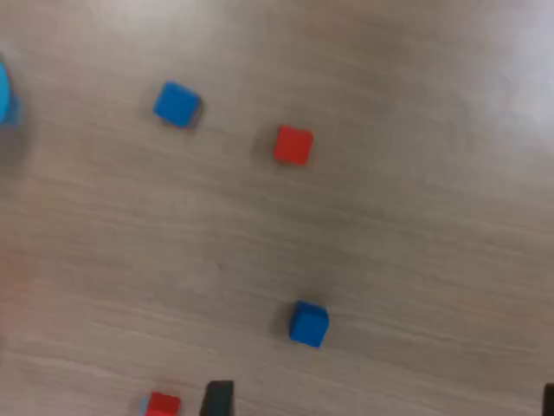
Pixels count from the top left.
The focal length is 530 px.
Query: What's the distance from my viewpoint to pixel (x=63, y=124)? [millimetres]
Result: 411 millimeters
Query: Checking: how far is pixel (x=434, y=394) from my camera right now? [millimetres]
Result: 469 millimeters
Query: Give the depth of pixel (x=125, y=263) relative to the camera. [millimetres]
Result: 435 millimeters
